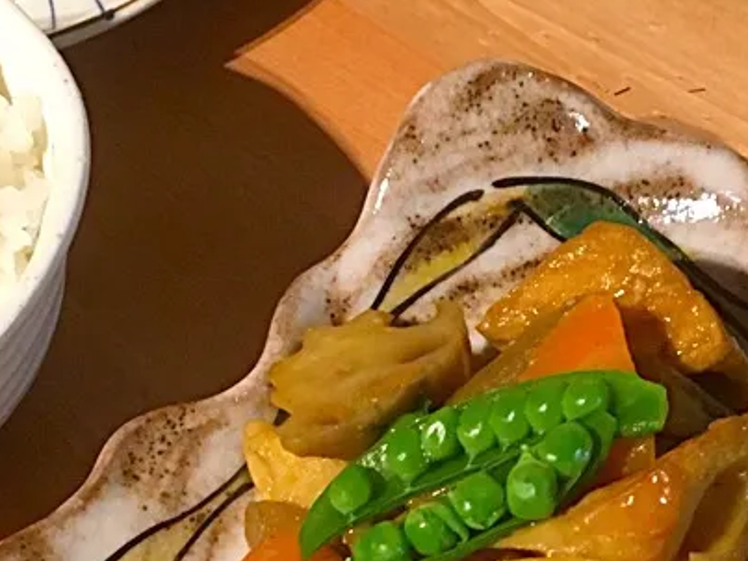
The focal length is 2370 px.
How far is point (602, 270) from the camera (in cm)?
38.1
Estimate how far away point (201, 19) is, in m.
0.503
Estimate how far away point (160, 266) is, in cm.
46.1
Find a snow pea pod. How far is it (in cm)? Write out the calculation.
Position in the image: (477, 456)
Opposite edges: (299, 541), (659, 385)
Size in pixels = √((659 − 299)² + (541 − 385)²) = 392 px
True size ≈ 5.8 cm
Distance from the camera = focal length × true size ÷ size in pixels = 2370 × 5.8 ÷ 392 = 35.1 cm
